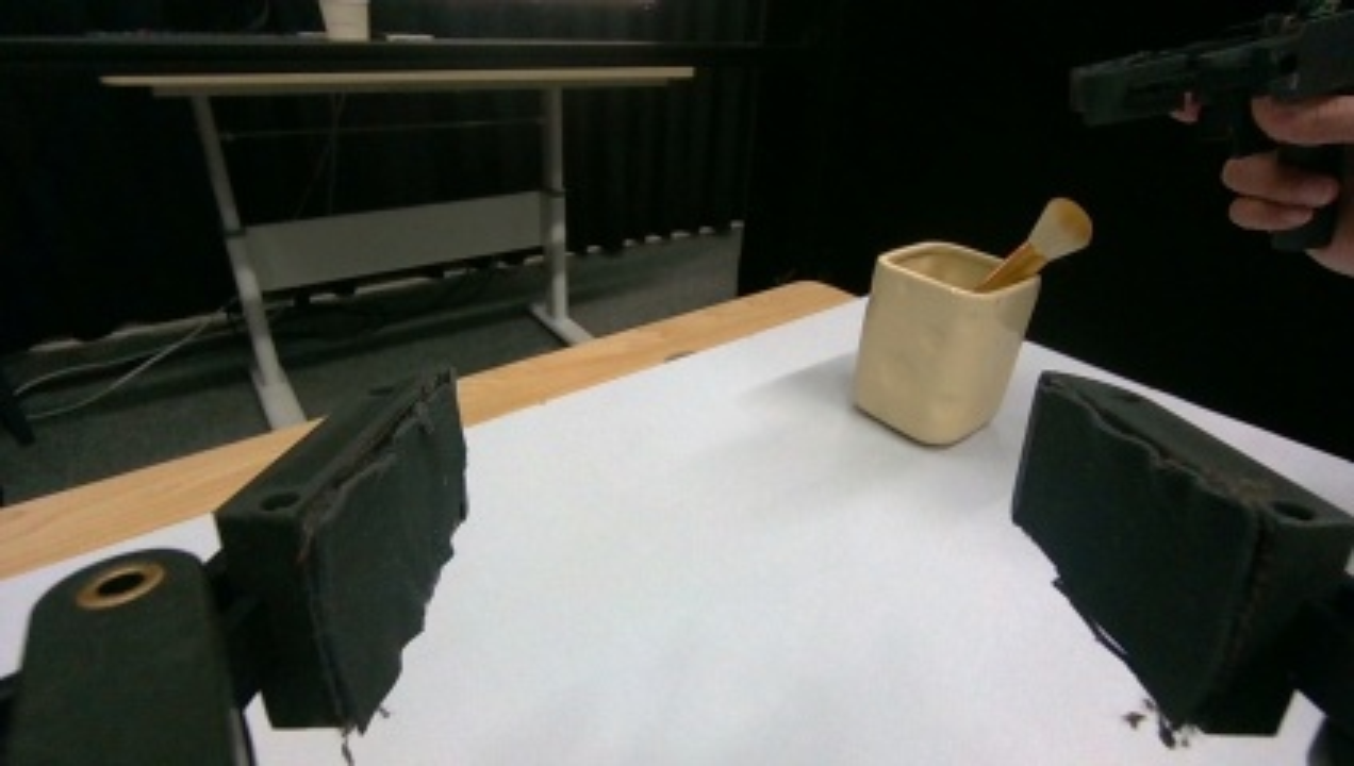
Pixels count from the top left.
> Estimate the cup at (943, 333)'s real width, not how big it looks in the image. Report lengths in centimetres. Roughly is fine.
9
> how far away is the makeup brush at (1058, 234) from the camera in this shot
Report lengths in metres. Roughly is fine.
0.41
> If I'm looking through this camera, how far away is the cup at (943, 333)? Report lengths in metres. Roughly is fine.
0.42
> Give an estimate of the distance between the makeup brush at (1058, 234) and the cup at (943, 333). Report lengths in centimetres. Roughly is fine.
9
